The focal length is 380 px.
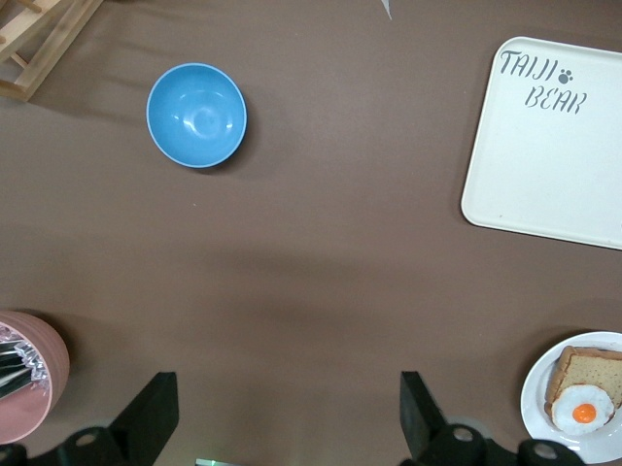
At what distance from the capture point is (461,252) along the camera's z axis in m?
0.572

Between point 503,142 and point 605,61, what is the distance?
6.65 inches

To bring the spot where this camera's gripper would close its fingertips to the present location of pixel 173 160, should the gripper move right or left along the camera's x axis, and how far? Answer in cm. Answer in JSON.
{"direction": "left", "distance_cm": 18.0}

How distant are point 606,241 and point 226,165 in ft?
1.904

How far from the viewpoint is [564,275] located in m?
0.573

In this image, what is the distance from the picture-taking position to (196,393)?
622 mm

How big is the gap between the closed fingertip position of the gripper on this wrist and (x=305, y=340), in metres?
0.449

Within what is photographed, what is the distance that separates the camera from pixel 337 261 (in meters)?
0.579

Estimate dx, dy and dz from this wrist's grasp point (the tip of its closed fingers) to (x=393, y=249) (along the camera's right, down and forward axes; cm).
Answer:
(13.1, -4.3, 41.0)

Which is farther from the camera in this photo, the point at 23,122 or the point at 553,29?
the point at 23,122

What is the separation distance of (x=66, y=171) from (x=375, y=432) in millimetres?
644

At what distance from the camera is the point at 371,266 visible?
1.900 feet

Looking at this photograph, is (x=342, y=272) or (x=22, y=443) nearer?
(x=342, y=272)

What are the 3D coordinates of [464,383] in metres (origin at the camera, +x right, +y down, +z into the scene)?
(0.243, 0.238, 0.606)

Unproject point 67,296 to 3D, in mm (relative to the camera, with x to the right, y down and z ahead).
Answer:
(-397, 95, 601)

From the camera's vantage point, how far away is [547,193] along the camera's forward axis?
0.552m

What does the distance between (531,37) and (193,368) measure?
0.709 m

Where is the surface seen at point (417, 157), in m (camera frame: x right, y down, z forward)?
(0.151, -0.117, 0.551)

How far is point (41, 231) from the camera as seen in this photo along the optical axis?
1.917 ft

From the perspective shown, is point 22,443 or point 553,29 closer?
point 553,29

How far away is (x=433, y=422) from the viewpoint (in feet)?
0.372

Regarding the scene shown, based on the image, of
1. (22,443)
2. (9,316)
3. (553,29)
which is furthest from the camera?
(22,443)

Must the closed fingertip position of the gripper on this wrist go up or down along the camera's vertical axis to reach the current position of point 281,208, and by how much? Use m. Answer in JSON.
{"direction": "up", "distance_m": 0.106}

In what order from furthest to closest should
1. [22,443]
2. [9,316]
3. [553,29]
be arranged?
[22,443] > [9,316] > [553,29]

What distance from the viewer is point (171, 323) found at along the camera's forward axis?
603 millimetres

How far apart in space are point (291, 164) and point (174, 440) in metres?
0.504

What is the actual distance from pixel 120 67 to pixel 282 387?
1.801ft
